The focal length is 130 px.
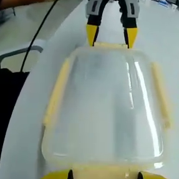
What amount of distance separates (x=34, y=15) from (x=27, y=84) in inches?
148.87

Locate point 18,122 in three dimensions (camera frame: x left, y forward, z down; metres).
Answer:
(0.147, 0.235, 0.059)

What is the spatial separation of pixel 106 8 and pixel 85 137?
837mm

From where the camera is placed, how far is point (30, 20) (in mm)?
2762

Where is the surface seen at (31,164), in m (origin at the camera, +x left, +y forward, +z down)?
(0.104, 0.183, 0.120)

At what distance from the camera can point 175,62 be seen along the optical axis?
38.2 cm

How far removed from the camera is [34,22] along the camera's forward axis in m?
2.590

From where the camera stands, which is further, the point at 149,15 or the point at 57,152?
the point at 149,15

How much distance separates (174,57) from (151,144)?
375 millimetres

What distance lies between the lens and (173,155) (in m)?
0.186

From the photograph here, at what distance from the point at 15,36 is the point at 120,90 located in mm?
2721

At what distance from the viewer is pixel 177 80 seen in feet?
1.046

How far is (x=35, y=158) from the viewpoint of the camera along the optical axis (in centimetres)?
19.0

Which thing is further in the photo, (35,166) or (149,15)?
(149,15)

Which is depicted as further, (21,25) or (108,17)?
(21,25)

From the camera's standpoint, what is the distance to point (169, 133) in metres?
0.216

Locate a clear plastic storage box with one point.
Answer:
[105, 106]

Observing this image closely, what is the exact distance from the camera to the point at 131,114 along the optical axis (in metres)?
0.206
